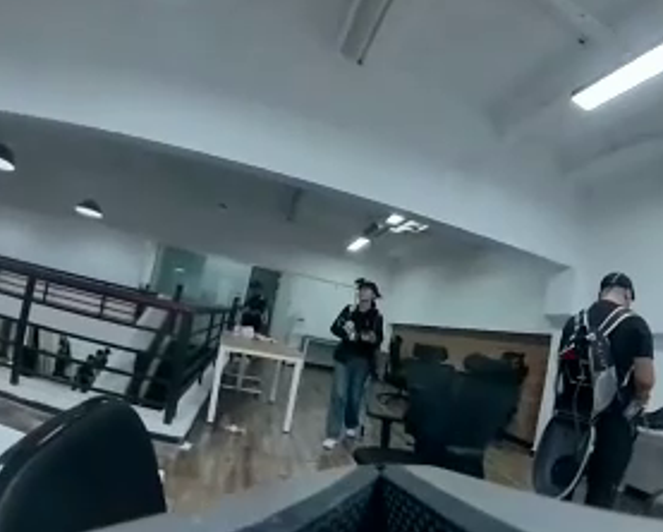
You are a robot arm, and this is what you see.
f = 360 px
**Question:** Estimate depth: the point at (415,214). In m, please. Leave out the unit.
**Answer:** 3.22

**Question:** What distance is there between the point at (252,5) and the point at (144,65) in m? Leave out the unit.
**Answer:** 1.10

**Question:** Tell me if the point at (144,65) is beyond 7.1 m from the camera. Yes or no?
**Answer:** No

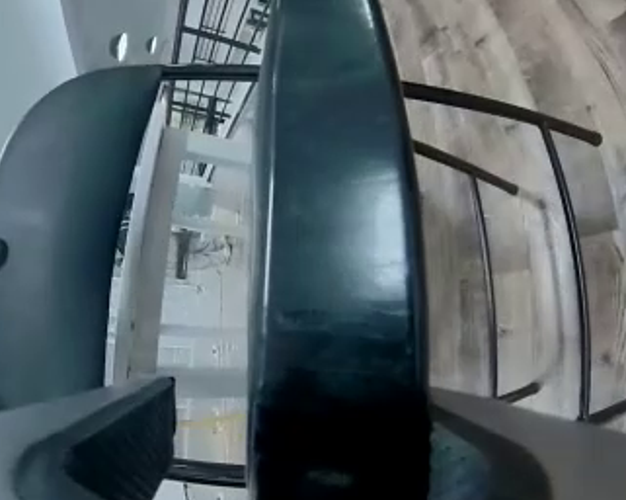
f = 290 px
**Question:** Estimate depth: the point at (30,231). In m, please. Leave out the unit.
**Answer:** 0.22

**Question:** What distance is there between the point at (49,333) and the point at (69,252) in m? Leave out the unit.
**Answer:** 0.08

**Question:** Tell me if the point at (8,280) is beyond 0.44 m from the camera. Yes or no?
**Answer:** No

